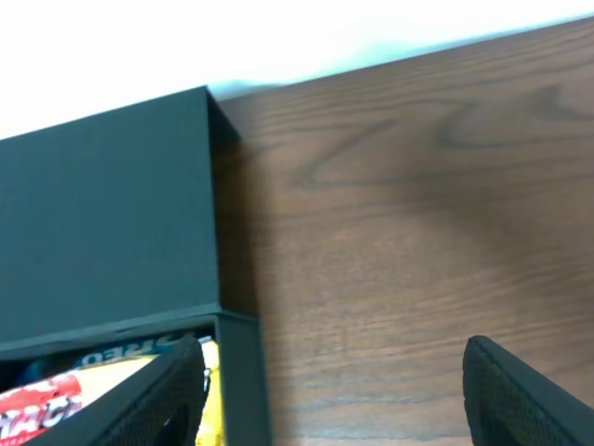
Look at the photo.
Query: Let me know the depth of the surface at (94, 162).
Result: Maybe 13.1 inches.
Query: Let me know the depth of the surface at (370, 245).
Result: Maybe 13.4 inches.
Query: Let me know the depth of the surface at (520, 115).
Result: Maybe 13.4 inches.
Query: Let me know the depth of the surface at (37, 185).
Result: Maybe 13.4 inches.
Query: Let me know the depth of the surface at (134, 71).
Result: Maybe 16.3 inches.
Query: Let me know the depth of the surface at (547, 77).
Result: Maybe 13.6 inches.
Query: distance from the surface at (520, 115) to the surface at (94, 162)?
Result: Roughly 14.3 inches in a straight line.
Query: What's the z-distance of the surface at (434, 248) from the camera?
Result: 12.8 inches.
